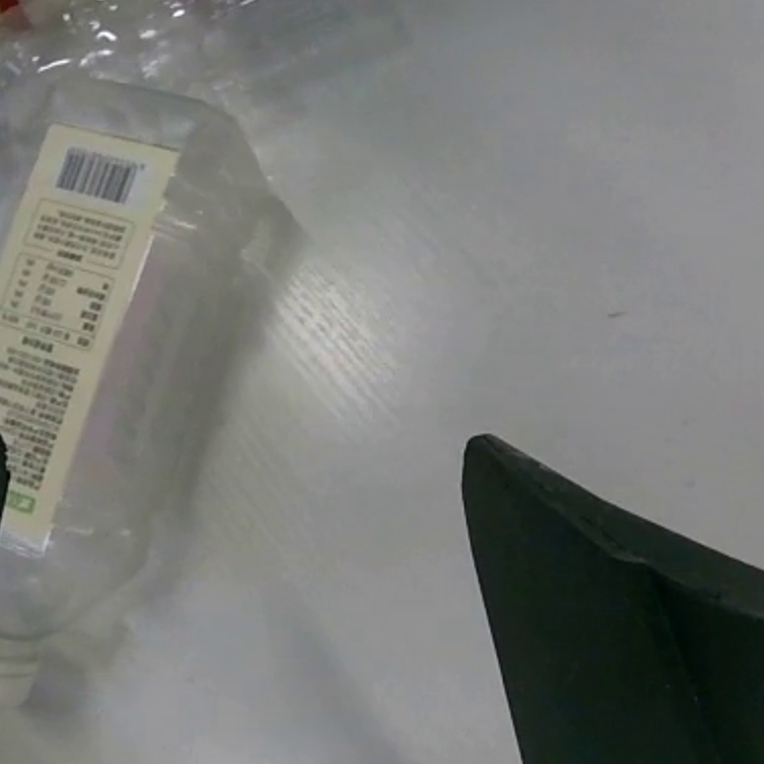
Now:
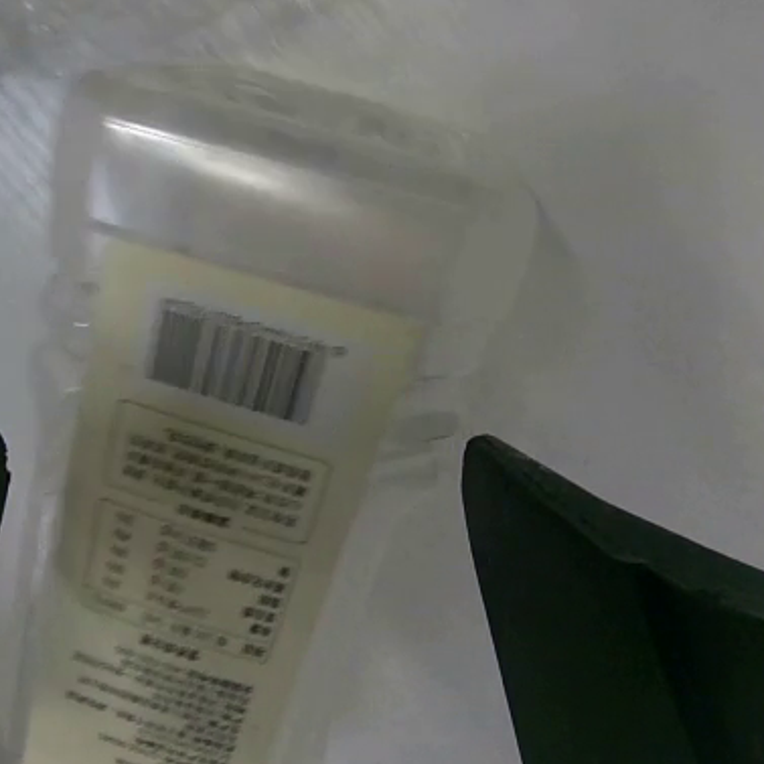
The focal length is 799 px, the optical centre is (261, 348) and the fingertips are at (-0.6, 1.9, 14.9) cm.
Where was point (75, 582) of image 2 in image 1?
out of view
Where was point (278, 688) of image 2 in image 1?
[94, 368]
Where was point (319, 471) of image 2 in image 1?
[128, 226]
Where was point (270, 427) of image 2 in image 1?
[108, 206]
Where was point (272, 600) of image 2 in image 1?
[97, 305]
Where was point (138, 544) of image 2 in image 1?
[33, 277]
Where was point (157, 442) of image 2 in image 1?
[53, 218]
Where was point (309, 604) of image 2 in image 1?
[117, 307]
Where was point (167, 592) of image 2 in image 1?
[42, 305]
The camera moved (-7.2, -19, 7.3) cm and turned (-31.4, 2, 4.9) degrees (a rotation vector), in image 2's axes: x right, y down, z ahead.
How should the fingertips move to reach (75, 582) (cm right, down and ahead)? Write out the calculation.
Match in image 1: out of view, so can't triangulate
Estimated depth: about 15.1 cm
Right of the camera = (x - centre x) * depth / focal length = (75 - 261) * 15.1 / 799 = -3.5 cm
Down from the camera = (y - centre y) * depth / focal length = (582 - 348) * 15.1 / 799 = 4.4 cm
Offset = (right, down, depth) - fingertips = (-3.5, 4.4, 15.1) - (-0.6, 1.9, 14.9) = (-2.9, 2.5, 0.2) cm
Would closing now pinch that exact spot? maybe
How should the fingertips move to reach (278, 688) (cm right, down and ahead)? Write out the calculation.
Match in image 1: (94, 368)
Lens distortion: small
With the camera's turn undone = (94, 368) rotated by (31.4, -2, -4.9) degrees = (18, -95)
Parallax in y = -95 - 688 = -783 px
Pixels from centre = -95 - 348 = -443 px
Depth = (focal length * move down - pixels from centre * move ahead) / parallax = (799 * (-19) - (-443) * 7.3) / (-783) = (-15181 - (-3233.9)) / (-783) = -11947.1 / (-783) = 15.3 cm
Right of the camera = (x - centre x) * depth / focal length = (278 - 261) * 15.3 / 799 = 0.3 cm
Down from the camera = (y - centre y) * depth / focal length = (688 - 348) * 15.3 / 799 = 6.5 cm
Offset = (right, down, depth) - fingertips = (0.3, 6.5, 15.3) - (-0.6, 1.9, 14.9) = (0.9, 4.6, 0.4) cm
Would closing now pinch that exact spot? no
